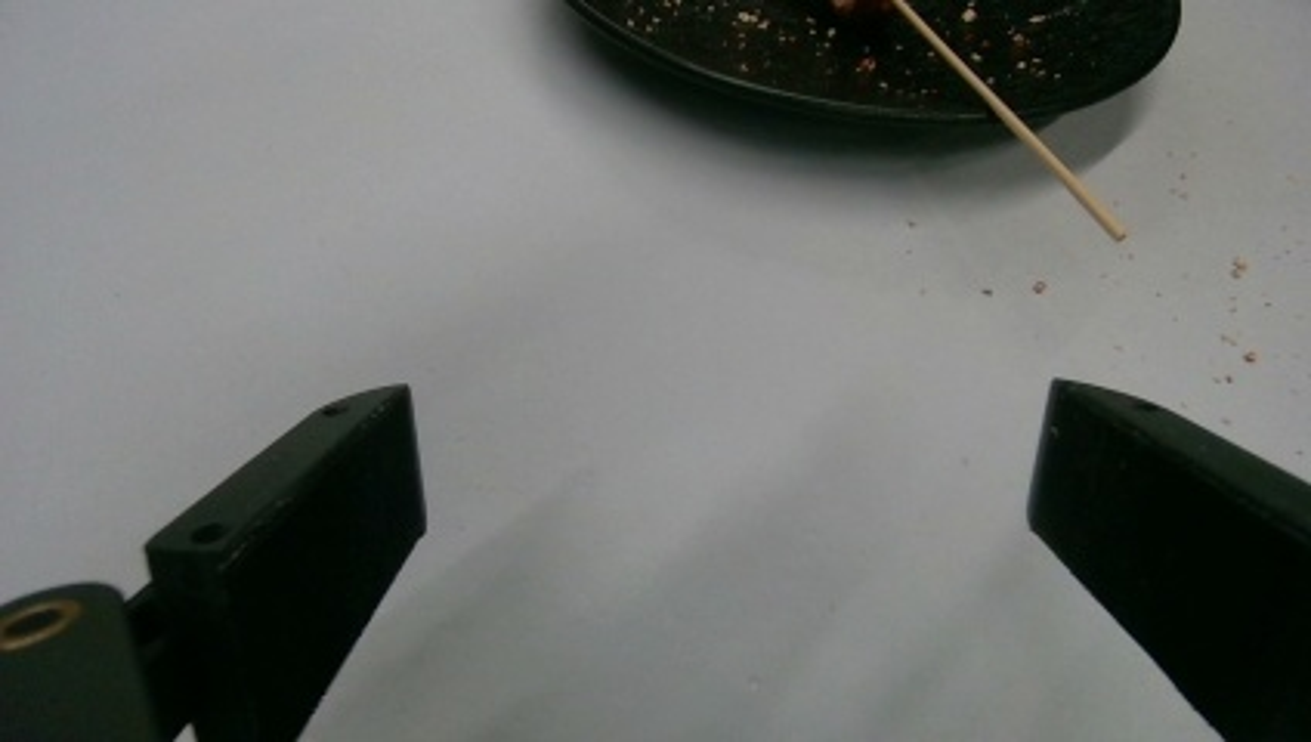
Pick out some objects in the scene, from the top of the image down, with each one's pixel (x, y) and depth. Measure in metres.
1. wooden skewer: [947, 54], 0.185 m
2. black plate: [1043, 57], 0.196 m

